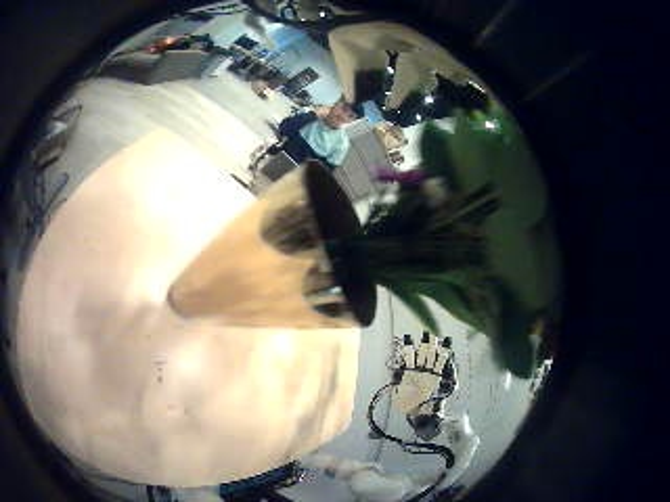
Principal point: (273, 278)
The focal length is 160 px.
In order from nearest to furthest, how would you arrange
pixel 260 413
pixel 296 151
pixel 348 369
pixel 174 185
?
pixel 174 185, pixel 260 413, pixel 348 369, pixel 296 151

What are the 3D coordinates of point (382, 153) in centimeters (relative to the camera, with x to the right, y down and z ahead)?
(128.9, -152.9, 132.9)

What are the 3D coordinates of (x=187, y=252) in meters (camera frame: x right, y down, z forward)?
(-0.162, -0.048, 0.259)

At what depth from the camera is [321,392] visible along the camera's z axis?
0.469m

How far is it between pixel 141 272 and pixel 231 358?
22.1 centimetres

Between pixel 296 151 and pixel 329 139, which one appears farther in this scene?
pixel 296 151

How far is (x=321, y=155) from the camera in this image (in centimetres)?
93.3

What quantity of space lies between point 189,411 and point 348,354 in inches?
29.07

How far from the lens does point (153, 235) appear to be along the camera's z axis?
0.217 metres

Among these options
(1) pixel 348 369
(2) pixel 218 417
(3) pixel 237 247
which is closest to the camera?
(3) pixel 237 247

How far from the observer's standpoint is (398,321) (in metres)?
1.043

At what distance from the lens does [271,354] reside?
1.147ft

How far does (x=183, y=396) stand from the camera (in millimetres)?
193

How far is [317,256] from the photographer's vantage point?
54mm

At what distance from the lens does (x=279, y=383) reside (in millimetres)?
347

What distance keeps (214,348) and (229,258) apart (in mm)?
231

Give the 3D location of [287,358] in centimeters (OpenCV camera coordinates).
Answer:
(3.0, 21.4, 38.7)

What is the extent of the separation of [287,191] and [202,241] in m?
0.273

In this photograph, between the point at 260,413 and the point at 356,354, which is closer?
the point at 260,413

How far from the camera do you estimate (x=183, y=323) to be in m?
0.229

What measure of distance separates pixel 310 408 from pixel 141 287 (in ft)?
1.856

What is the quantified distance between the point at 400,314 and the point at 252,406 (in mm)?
1322

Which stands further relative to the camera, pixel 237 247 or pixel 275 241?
pixel 237 247
